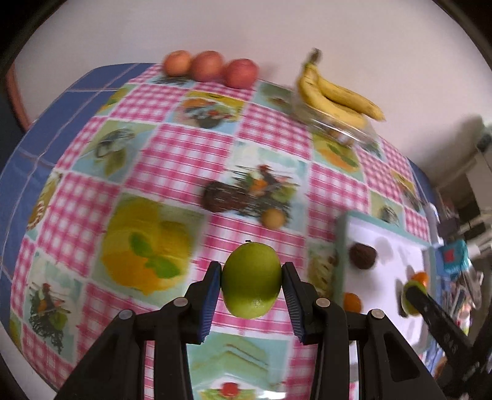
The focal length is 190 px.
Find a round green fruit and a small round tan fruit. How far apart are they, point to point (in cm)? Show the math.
Round green fruit: pixel (251, 272), depth ~ 9.8 cm
Small round tan fruit: pixel (272, 217), depth ~ 21.4 cm
Difference in the image plane ~ 3.8 cm
Depth difference = 21.4 - 9.8 = 11.6 cm
Distance = sqrt(difference in the image plane**2 + depth difference**2) = sqrt(3.8**2 + 11.6**2) = 12.2 cm
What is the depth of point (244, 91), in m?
0.35
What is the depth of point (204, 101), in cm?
29.4
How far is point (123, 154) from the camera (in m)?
0.22
